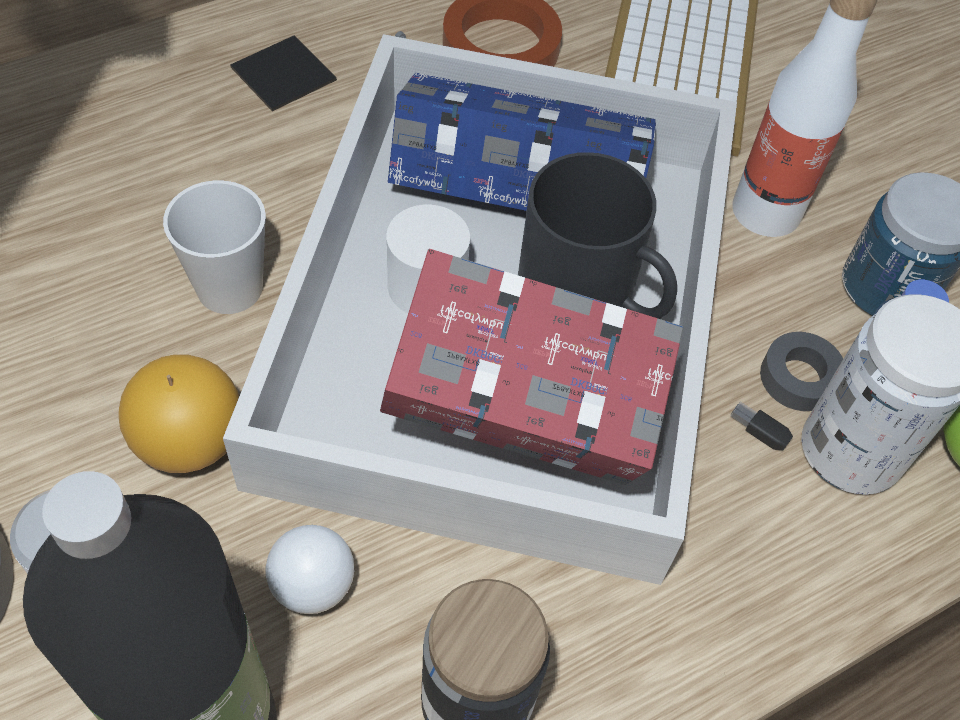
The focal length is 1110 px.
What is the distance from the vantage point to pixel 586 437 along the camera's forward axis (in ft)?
2.229

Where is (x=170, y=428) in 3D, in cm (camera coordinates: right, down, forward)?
(-20.2, 4.5, 72.3)

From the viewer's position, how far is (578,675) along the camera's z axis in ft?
2.348

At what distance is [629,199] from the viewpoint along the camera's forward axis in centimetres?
83.1

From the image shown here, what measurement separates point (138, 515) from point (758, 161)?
0.602m

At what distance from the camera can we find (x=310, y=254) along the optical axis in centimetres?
79.7

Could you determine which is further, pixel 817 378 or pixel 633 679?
pixel 817 378

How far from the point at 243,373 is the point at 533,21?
0.456m

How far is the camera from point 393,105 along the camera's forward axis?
973mm

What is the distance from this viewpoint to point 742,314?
0.883 m

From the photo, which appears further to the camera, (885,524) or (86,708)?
(885,524)

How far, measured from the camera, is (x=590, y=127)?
33.81 inches

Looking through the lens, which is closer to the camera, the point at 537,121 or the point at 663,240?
the point at 537,121

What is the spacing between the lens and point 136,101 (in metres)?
0.974

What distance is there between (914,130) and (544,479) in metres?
0.509

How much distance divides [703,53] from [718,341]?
1.039 feet

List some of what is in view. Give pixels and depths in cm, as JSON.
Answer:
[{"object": "plug", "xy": [763, 427], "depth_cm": 81.1}]

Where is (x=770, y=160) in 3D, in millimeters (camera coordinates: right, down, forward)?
(228, -157, 867)
